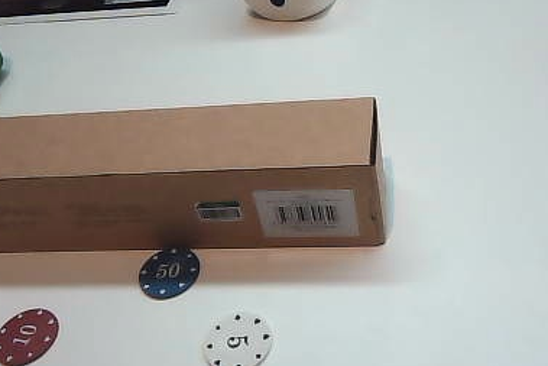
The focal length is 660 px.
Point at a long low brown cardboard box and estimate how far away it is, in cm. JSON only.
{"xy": [151, 180], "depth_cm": 38.9}
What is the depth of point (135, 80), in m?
0.587
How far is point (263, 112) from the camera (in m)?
0.413
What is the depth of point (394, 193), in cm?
43.7
